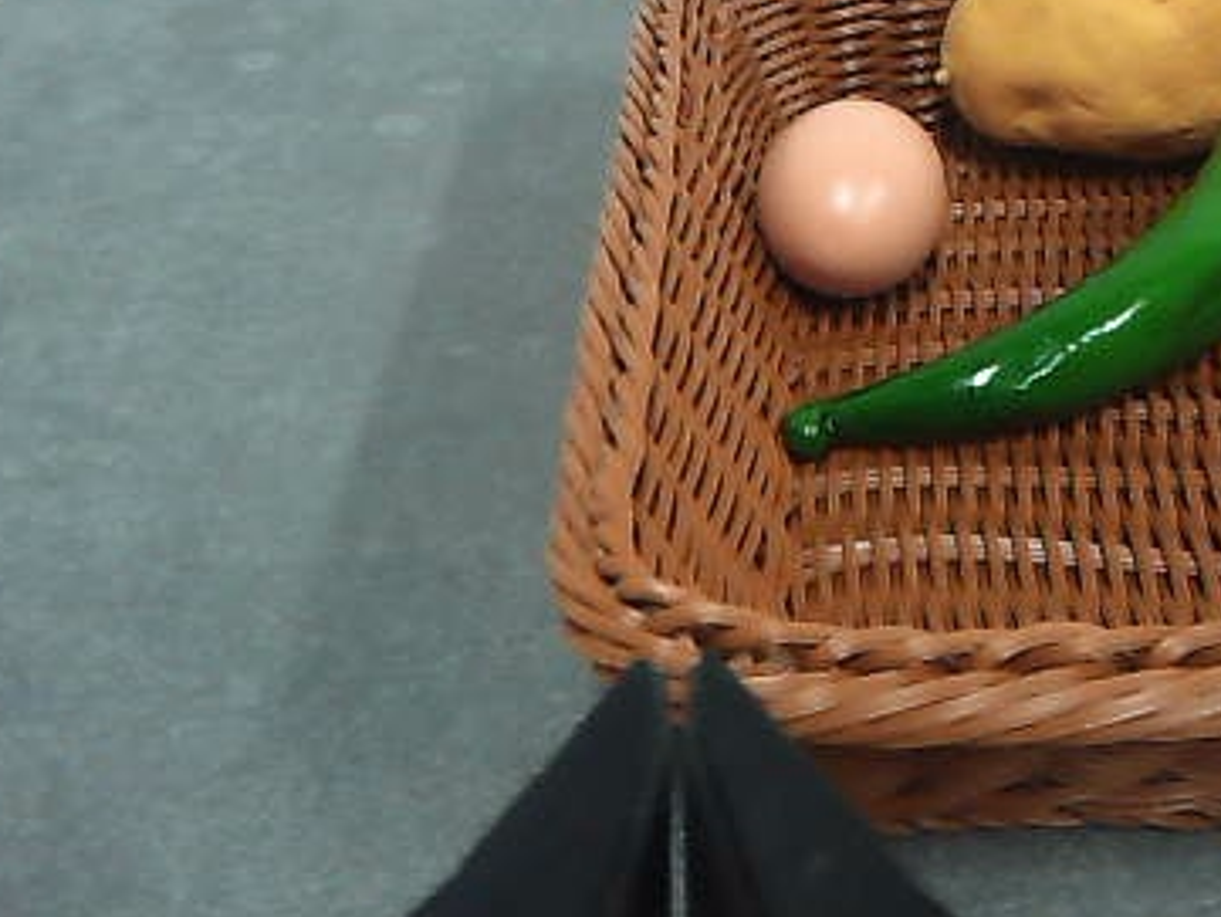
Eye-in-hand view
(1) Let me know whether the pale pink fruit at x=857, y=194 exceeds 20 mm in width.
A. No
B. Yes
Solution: B.
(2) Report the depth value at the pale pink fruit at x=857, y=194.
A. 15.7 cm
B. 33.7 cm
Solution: B.
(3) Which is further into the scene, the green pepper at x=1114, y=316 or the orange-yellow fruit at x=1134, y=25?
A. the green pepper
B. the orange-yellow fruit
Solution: B.
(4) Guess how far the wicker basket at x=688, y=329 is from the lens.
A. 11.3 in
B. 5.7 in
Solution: A.
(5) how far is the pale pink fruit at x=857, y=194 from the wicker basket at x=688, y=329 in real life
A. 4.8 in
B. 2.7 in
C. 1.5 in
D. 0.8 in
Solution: B.
